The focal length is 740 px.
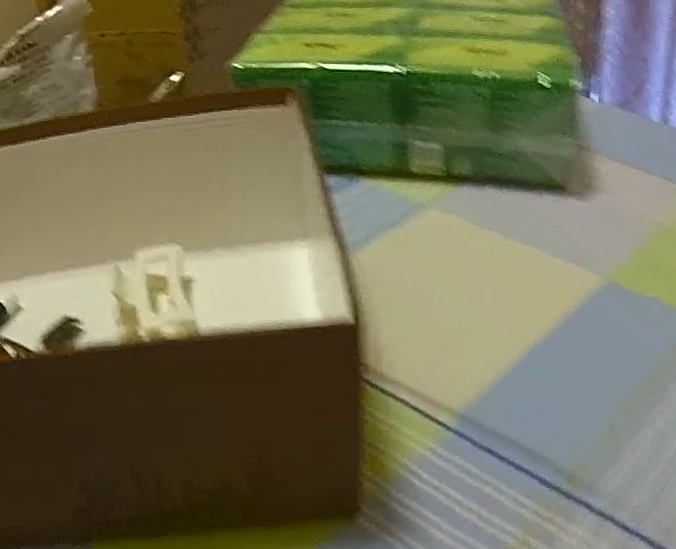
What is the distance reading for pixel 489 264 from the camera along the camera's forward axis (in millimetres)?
493

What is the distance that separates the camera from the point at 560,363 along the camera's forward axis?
0.41 meters

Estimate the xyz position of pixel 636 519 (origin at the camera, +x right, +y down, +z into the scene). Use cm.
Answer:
(14.3, 10.9, 31.9)

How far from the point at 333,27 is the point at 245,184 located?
208 millimetres

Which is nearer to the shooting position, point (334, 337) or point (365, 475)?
point (334, 337)

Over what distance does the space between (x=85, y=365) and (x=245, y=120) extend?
24.8 cm

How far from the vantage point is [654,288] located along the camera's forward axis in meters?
0.47

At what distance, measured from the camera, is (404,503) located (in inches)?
13.18

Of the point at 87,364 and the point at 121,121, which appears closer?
the point at 87,364

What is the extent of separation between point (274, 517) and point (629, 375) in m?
0.22

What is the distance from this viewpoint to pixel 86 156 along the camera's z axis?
0.47 metres

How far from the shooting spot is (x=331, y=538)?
31.9 cm

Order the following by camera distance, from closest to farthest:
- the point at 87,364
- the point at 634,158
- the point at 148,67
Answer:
the point at 87,364
the point at 634,158
the point at 148,67

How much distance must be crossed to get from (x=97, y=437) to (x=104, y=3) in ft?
3.82

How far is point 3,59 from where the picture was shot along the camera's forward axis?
44.23 inches

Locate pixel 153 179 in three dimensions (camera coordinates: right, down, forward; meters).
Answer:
(-0.120, -0.065, 0.481)

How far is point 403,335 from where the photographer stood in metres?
0.43
